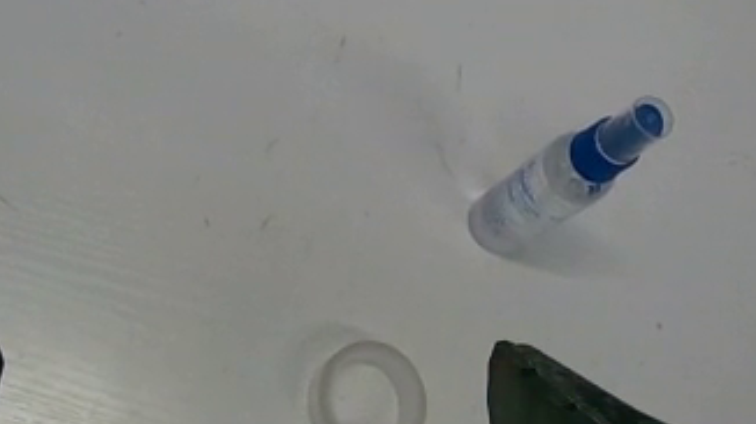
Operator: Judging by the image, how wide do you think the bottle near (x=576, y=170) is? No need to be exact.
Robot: 3 centimetres
